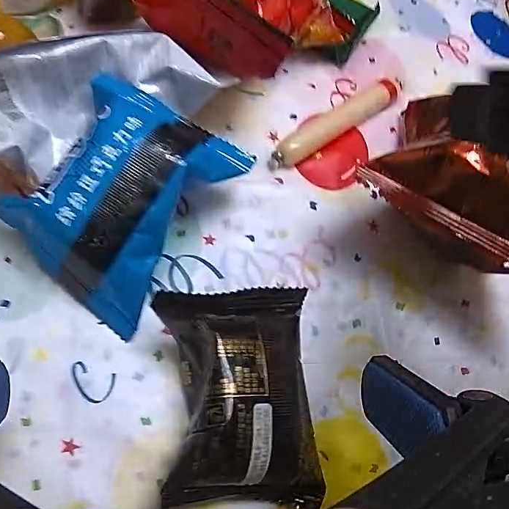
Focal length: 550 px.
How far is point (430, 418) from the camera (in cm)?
9.7
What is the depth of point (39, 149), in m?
0.205
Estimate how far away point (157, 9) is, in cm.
22.3
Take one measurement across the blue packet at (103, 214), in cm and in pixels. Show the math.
Actual span ≈ 7.4 cm
Endpoints: (57, 280), (174, 114)
Span in pixels = √((174 - 57)² + (280 - 114)²) = 203 px
